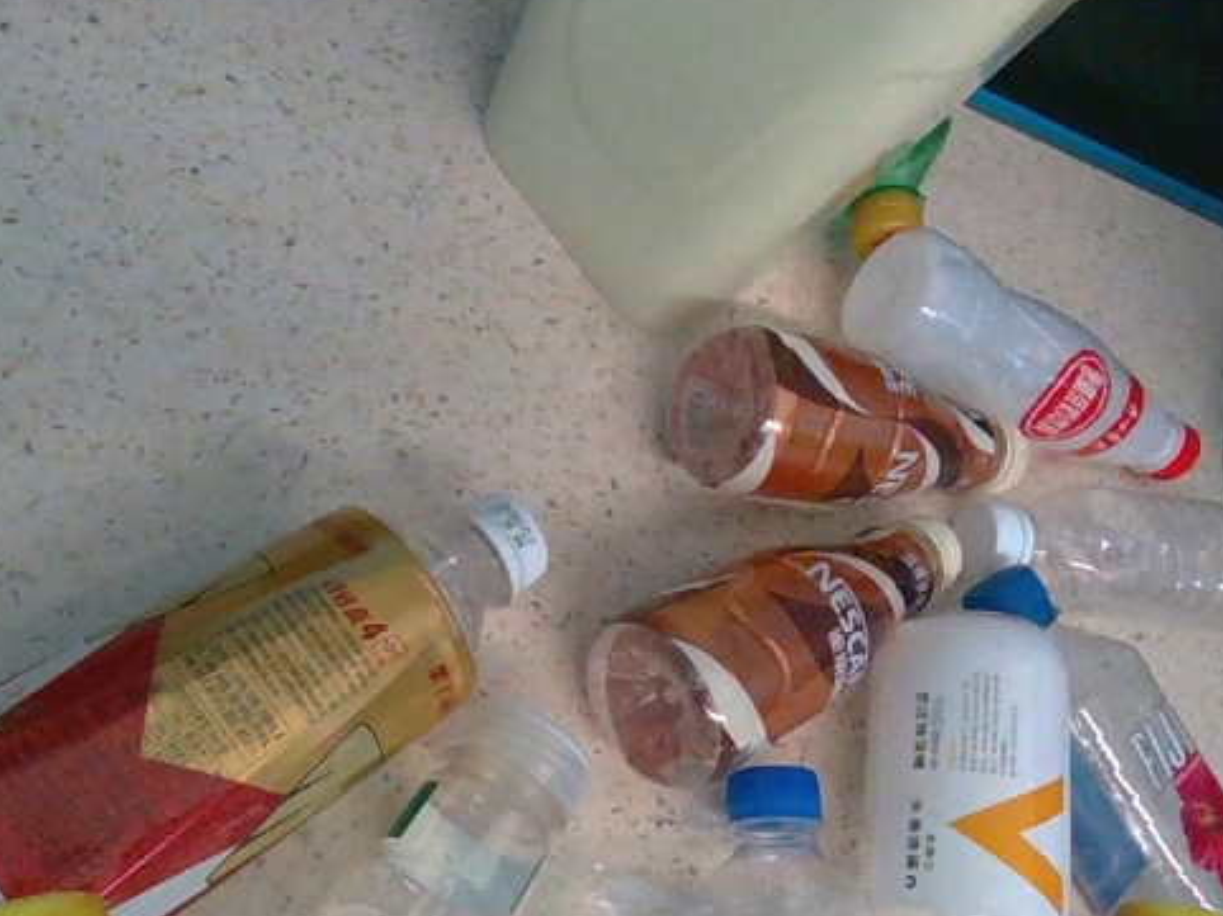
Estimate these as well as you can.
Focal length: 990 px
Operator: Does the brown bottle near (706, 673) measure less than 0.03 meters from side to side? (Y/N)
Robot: N
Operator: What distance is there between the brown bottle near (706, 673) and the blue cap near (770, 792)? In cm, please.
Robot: 6.0
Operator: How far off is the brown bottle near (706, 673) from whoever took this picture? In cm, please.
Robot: 27.7
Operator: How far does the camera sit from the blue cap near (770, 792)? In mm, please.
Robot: 314
